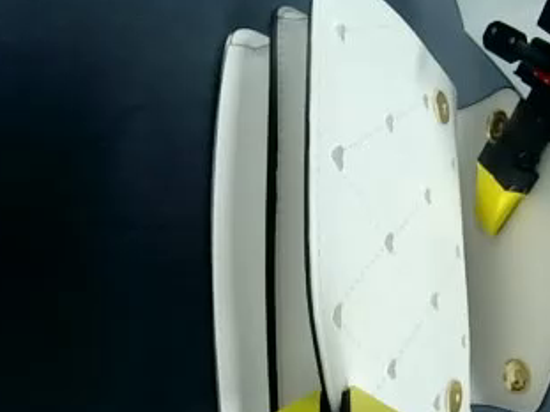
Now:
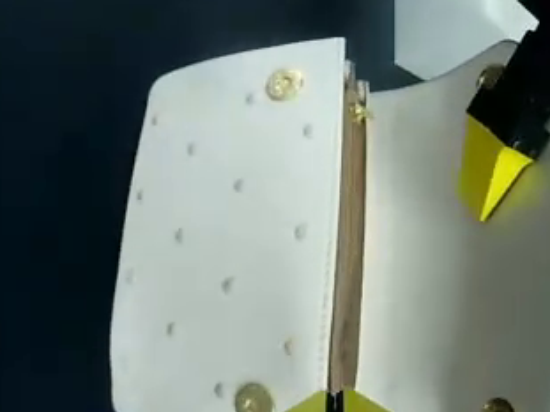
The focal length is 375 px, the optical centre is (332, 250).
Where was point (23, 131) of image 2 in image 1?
[84, 0]
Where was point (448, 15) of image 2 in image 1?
out of view
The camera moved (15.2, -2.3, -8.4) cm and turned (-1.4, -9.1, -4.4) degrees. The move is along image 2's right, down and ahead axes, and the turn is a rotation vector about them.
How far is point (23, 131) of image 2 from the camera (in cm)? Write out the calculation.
In image 1: (84, 0)
Lens distortion: too large to triangulate
Depth ≈ 19.6 cm
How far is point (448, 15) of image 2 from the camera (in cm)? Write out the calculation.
In image 1: out of view, so can't triangulate
Depth ≈ 34.3 cm
